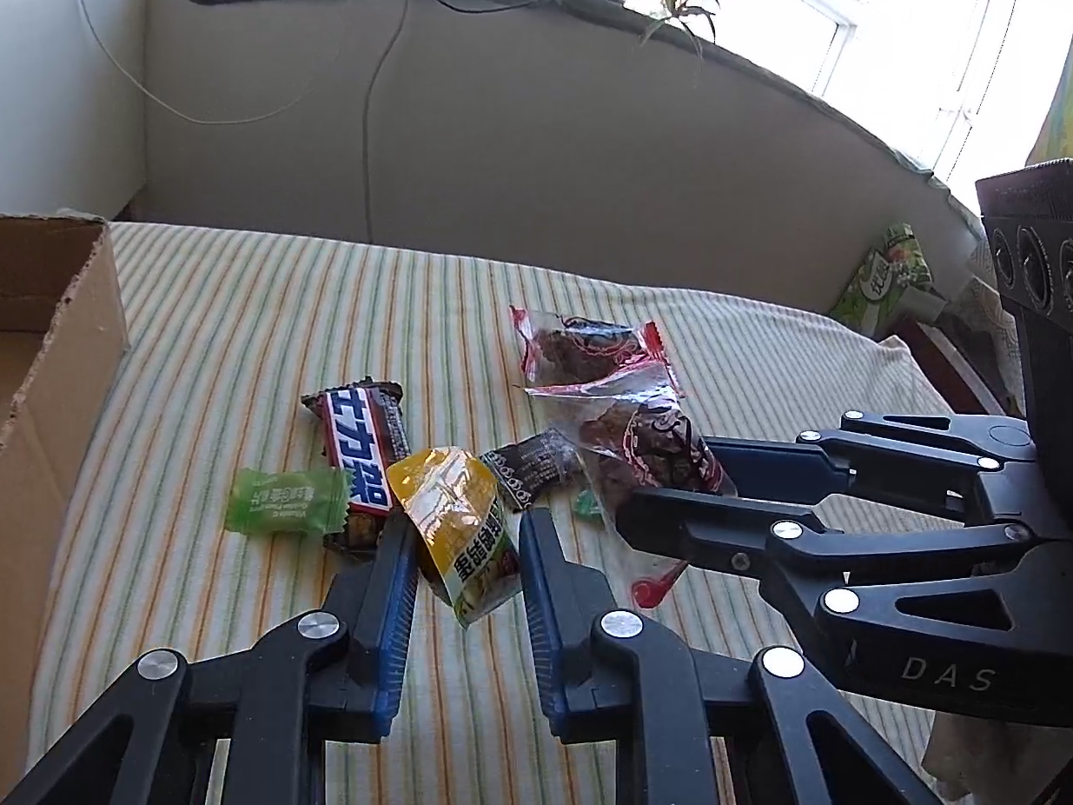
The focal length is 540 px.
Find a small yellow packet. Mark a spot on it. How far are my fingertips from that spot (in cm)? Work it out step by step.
Where the fingertips would meet: at (466, 524), depth ≈ 13.1 cm
Small yellow packet: at (447, 493), depth ≈ 11.4 cm
Forward = object depth - fingertip depth = 11.4 - 13.1 = -1.7 cm
Right of the fingertips ≈ -0.4 cm
Down from the fingertips ≈ -1.1 cm
Total distance = √(forward² + right² + down²) = √((-1.7)² + (-0.4)² + (-1.1)²) = 2.1 cm
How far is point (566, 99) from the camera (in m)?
0.57
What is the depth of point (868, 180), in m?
0.67
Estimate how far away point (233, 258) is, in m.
0.28
